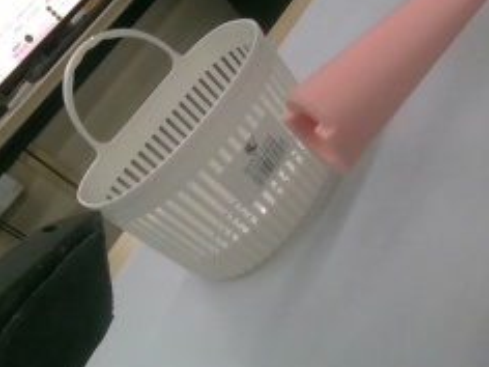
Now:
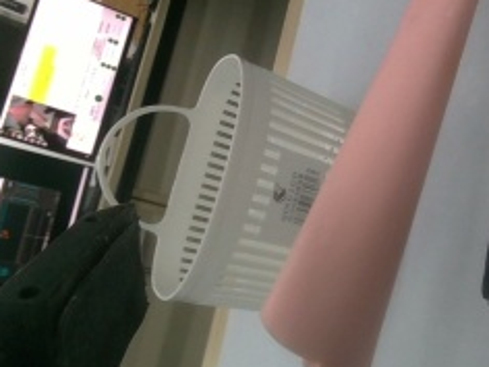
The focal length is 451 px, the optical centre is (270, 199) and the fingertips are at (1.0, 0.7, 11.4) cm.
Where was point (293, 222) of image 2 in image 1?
[251, 178]
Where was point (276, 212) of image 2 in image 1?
[242, 161]
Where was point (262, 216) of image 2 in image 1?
[229, 159]
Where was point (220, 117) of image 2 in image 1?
[207, 68]
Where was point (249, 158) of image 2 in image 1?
[238, 106]
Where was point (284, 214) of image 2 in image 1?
[247, 167]
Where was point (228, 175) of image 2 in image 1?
[212, 114]
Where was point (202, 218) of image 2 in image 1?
[153, 148]
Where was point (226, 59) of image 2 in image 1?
[238, 22]
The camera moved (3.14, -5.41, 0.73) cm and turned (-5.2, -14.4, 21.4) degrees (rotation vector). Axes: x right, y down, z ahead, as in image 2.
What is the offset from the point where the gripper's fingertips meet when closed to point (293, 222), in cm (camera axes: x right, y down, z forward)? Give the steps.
Same point in image 1: (251, 178)
Lens distortion: small
Corrected for the turn = (251, 178) rotated by (5.2, 14.4, -21.4) degrees = (349, 124)
Shift in y = 124 - 222 = -98 px
Pixels from centre = 124 - 199 = -75 px
Depth = (focal length · move down - pixels from centre · move ahead) / shift = (451 · (-5.41) - (-75) · 0.73) / (-98) = (-2439.91 - (-54.75)) / (-98) = -2385.16 / (-98) = 24.3 cm
Right of the camera = (x - centre x) · depth / focal length = (293 - 270) · 24.3 / 451 = 1.2 cm
Down from the camera = (y - centre y) · depth / focal length = (222 - 199) · 24.3 / 451 = 1.2 cm
From the fingertips = (right, down, depth) - fingertips = (1.2, 1.2, 24.3) - (1.0, 0.7, 11.4) = (0.2, 0.5, 12.9) cm
If I closed now, would that point be between the fingertips? no
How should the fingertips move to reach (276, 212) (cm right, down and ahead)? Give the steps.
Same point in image 1: (242, 161)
Lens distortion: small
Corrected for the turn = (242, 161) rotated by (5.2, 14.4, -21.4) degrees = (334, 111)
Shift in y = 111 - 212 = -101 px
Pixels from centre = 111 - 199 = -88 px
Depth = (focal length · move down - pixels from centre · move ahead) / shift = (451 · (-5.41) - (-88) · 0.73) / (-101) = (-2439.91 - (-64.24)) / (-101) = -2375.67 / (-101) = 23.5 cm
Right of the camera = (x - centre x) · depth / focal length = (276 - 270) · 23.5 / 451 = 0.3 cm
Down from the camera = (y - centre y) · depth / focal length = (212 - 199) · 23.5 / 451 = 0.7 cm
From the fingertips = (right, down, depth) - fingertips = (0.3, 0.7, 23.5) - (1.0, 0.7, 11.4) = (-0.7, 0.0, 12.1) cm
If I closed now, would that point be between the fingertips? no
